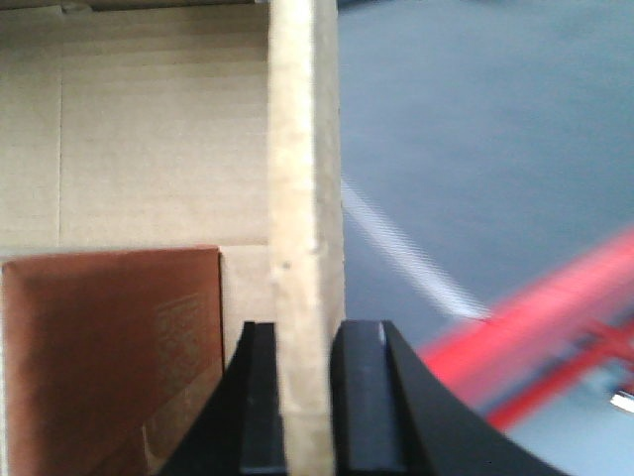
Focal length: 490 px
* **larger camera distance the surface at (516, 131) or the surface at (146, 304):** surface at (516, 131)
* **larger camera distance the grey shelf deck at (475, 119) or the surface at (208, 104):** grey shelf deck at (475, 119)
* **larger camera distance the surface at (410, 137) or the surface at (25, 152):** surface at (410, 137)
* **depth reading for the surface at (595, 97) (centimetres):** 76.0
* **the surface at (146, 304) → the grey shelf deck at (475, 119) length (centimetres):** 66.7
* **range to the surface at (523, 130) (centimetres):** 72.8
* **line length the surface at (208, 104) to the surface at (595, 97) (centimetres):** 69.8
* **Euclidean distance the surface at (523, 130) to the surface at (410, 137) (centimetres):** 16.4
